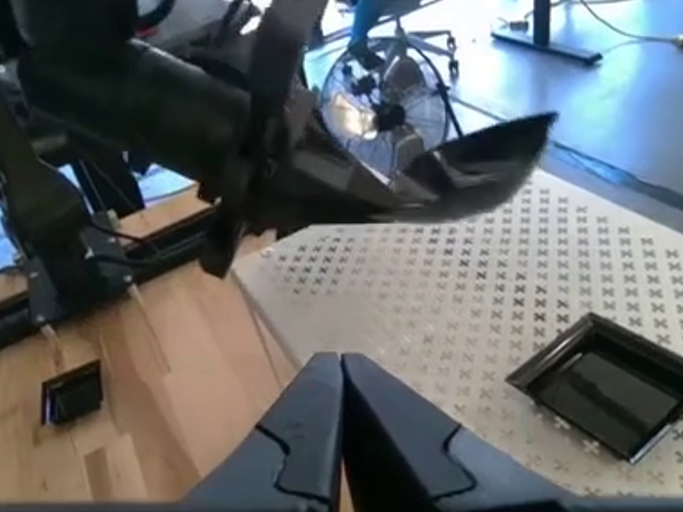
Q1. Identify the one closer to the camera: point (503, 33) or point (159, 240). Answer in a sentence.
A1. Between point (503, 33) and point (159, 240), the one more in the foreground is point (159, 240).

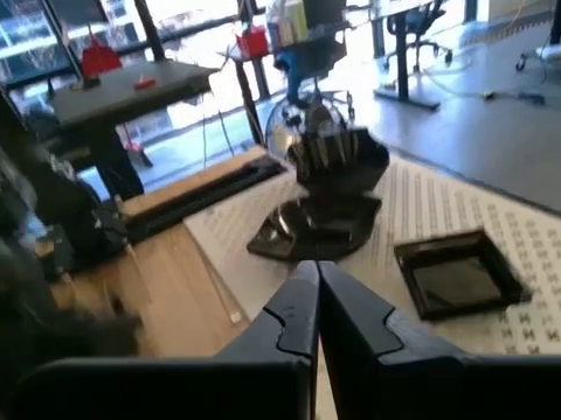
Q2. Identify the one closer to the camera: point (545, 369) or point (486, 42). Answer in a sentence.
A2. Between point (545, 369) and point (486, 42), the one more in the foreground is point (545, 369).

